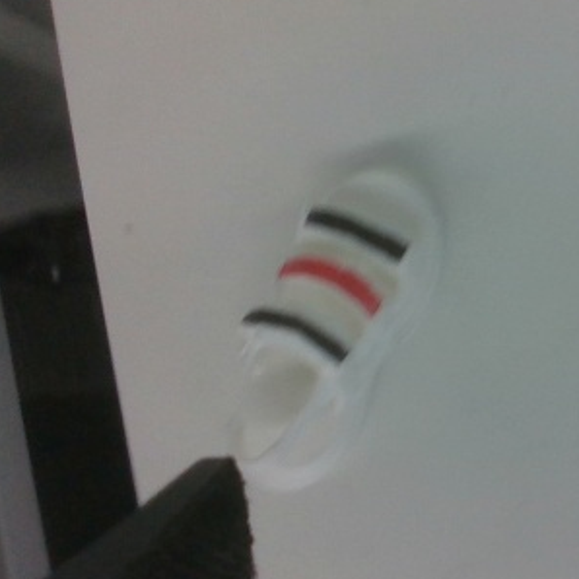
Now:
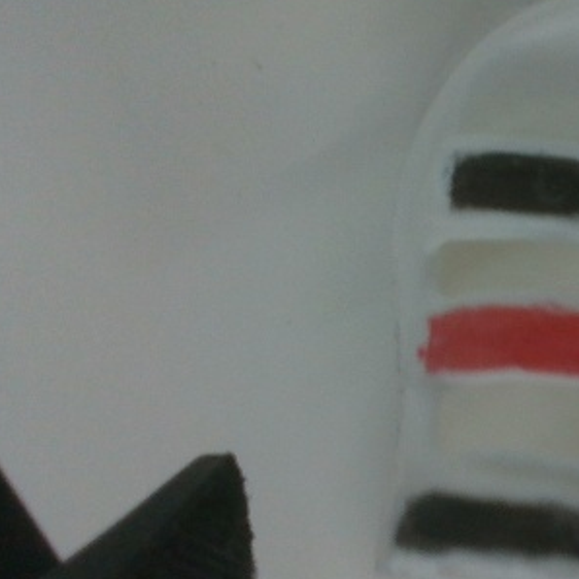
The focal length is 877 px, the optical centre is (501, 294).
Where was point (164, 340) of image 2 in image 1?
[208, 289]
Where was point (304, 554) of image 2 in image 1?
[234, 400]
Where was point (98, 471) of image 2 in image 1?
[161, 341]
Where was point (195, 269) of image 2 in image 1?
[231, 262]
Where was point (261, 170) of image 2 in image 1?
[269, 228]
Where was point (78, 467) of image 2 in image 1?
[154, 337]
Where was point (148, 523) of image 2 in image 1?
on the gripper
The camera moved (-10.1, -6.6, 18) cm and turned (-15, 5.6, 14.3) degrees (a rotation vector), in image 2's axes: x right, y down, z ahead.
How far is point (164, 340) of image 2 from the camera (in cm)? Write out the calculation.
In image 1: (208, 289)
Lens distortion: small
Without the rotation = (208, 289) rotated by (15, -5.6, -14.3) degrees = (79, 141)
Disparity in y = 141 - 340 = -199 px
Pixels from centre = 141 - 294 = -153 px
Depth = (focal length · move down - pixels from centre · move ahead) / disparity = (877 · (-6.6) - (-153) · 18) / (-199) = (-5788.2 - (-2754)) / (-199) = -3034.2 / (-199) = 15.2 cm
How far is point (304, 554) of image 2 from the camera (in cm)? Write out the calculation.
In image 1: (234, 400)
Lens distortion: small
Without the rotation = (234, 400) rotated by (15, -5.6, -14.3) degrees = (147, 247)
Disparity in y = 247 - 554 = -307 px
Pixels from centre = 247 - 294 = -47 px
Depth = (focal length · move down - pixels from centre · move ahead) / disparity = (877 · (-6.6) - (-47) · 18) / (-307) = (-5788.2 - (-846)) / (-307) = -4942.2 / (-307) = 16.1 cm
